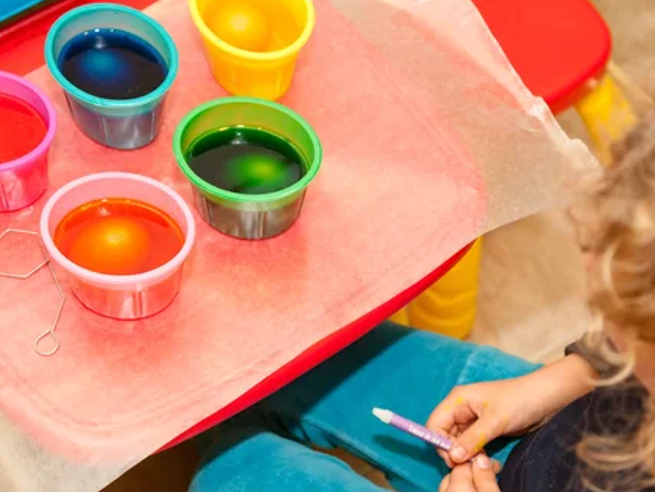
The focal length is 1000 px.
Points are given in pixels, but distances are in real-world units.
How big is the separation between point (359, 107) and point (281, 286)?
0.58ft

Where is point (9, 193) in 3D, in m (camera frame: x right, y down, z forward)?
(-0.22, -0.04, 0.69)

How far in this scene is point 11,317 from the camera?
0.67 metres

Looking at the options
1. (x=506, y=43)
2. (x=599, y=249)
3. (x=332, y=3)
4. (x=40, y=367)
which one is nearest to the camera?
(x=599, y=249)

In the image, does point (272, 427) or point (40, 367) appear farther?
point (272, 427)

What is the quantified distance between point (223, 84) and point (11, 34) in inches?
7.0

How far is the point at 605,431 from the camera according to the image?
2.19ft

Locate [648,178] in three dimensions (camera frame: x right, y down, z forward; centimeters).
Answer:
(16, -3, 50)

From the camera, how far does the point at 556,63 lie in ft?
3.29

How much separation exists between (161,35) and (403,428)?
1.13ft

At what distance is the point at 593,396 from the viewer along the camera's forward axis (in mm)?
696

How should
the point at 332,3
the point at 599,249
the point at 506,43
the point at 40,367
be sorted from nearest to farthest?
the point at 599,249, the point at 40,367, the point at 332,3, the point at 506,43

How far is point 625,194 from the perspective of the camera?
20.3 inches

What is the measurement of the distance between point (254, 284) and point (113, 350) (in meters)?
0.11

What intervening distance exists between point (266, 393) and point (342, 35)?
315 mm

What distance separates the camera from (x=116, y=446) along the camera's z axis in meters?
0.64

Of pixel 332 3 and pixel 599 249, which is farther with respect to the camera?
pixel 332 3

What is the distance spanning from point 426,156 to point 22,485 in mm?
376

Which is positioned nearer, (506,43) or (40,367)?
(40,367)

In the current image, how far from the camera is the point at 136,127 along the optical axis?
0.73 meters

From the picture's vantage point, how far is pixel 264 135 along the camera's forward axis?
0.73 meters

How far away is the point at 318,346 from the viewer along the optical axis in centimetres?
69

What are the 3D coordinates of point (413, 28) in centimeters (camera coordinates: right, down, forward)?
(7, -19, 86)
